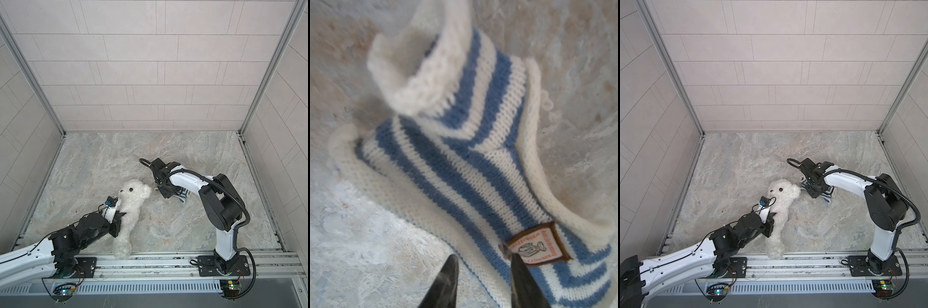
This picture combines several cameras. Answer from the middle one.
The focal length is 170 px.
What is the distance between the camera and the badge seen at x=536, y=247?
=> 92 mm
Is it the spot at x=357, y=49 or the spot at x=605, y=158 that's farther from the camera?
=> the spot at x=605, y=158
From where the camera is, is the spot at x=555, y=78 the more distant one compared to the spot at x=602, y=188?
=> no
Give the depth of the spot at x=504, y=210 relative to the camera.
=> 91 mm
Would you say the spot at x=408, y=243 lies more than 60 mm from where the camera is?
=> yes
